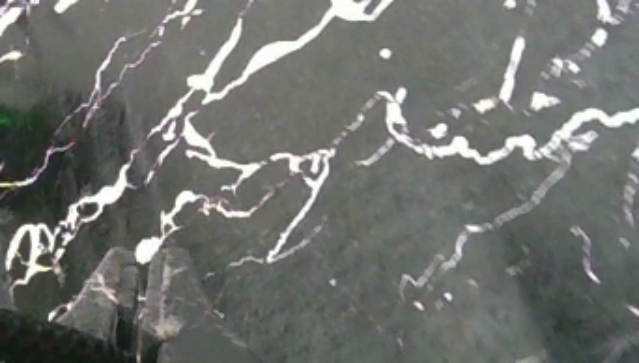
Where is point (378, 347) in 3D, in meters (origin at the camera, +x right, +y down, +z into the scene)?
(0.016, 0.046, 0.235)

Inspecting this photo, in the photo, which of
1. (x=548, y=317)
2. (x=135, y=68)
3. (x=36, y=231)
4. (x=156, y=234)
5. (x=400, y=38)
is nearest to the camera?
(x=548, y=317)

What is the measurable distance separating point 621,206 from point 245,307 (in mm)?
119

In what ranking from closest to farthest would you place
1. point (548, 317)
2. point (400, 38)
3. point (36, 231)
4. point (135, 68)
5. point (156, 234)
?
1. point (548, 317)
2. point (400, 38)
3. point (156, 234)
4. point (135, 68)
5. point (36, 231)

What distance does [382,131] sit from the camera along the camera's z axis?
247mm

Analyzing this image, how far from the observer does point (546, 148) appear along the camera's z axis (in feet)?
0.708

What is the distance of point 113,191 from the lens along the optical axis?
1.053 ft

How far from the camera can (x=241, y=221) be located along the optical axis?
275mm

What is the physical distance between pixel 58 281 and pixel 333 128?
0.149 m

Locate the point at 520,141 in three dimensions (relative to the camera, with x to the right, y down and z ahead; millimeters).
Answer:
(51, -11, 220)

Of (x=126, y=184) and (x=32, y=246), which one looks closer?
(x=126, y=184)

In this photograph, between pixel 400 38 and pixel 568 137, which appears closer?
pixel 568 137

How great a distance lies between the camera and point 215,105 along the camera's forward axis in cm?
29.2

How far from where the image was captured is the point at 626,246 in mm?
200

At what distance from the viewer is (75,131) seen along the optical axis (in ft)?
1.130

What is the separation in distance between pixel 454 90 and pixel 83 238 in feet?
0.561

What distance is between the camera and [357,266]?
243 millimetres

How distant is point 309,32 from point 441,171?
0.070 m

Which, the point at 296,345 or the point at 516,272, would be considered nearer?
the point at 516,272

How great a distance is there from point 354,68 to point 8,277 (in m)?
0.199

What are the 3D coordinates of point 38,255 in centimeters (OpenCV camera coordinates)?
(-12.5, 3.3, 34.6)

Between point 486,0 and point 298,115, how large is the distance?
0.069 m

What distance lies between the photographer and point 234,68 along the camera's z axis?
0.949 feet
